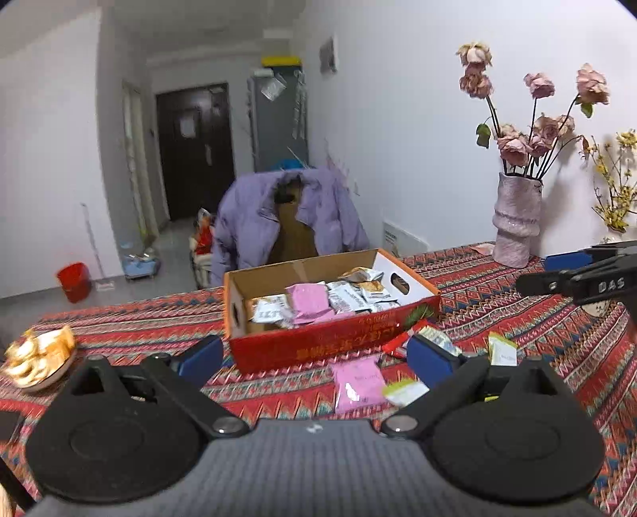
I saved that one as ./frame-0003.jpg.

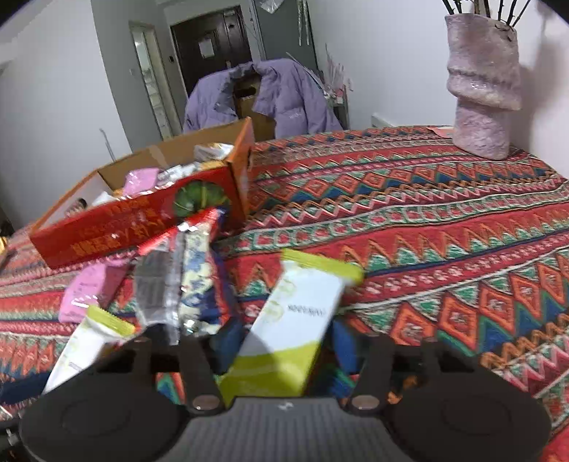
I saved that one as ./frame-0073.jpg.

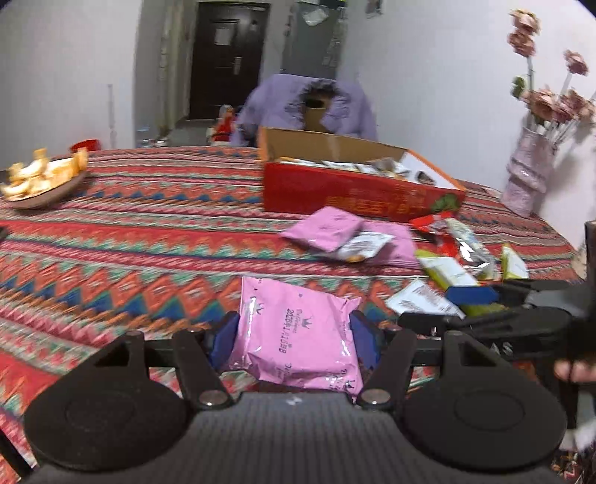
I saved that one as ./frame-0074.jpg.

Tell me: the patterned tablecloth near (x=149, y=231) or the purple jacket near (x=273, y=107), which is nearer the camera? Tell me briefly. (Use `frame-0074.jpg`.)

The patterned tablecloth, by the look of it.

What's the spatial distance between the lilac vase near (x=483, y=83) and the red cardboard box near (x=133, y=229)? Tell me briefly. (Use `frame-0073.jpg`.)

Around 50.5 cm.

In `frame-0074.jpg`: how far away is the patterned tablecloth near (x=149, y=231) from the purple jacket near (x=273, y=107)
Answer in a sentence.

My estimate is 98.6 cm.

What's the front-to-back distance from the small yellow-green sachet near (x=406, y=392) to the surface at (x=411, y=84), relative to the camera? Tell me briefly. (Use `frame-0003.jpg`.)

Roughly 79.5 cm farther from the camera.

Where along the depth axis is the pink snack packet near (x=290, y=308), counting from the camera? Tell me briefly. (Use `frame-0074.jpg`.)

Somewhere near 15.3 cm.

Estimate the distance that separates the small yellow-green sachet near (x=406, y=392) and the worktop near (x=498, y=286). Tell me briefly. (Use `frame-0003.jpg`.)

Around 40.1 cm, point to point.

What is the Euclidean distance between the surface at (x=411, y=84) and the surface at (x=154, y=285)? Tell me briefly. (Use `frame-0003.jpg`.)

Somewhere around 244.5 cm.

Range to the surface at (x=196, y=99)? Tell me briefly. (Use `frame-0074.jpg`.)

Looks like 394.9 cm.

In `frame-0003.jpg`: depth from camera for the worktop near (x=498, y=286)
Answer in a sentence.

I'd estimate 57.7 cm.

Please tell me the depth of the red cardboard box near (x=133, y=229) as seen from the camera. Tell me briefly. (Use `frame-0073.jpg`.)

Close to 26.5 cm.

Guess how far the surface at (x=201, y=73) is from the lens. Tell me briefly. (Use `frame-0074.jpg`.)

Close to 370.9 cm.

